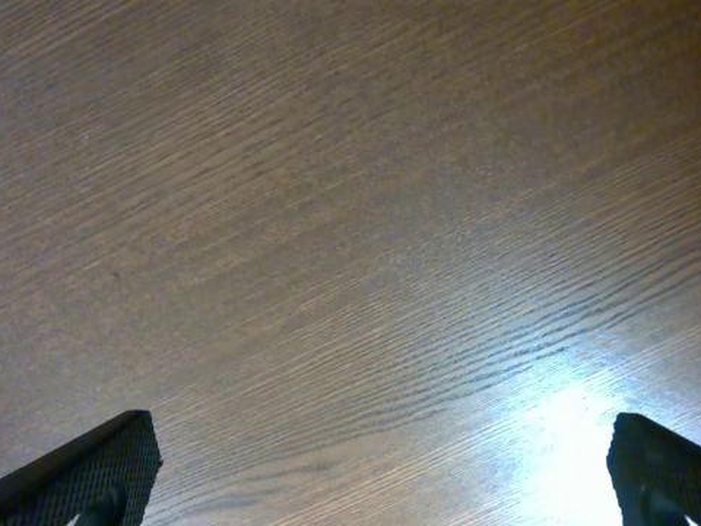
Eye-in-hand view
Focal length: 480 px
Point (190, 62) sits 25.0 centimetres from the camera.
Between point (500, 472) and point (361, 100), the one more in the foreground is point (361, 100).
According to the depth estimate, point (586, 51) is 24.9 centimetres from the camera.
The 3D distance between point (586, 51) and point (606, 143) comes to 5.1 centimetres.
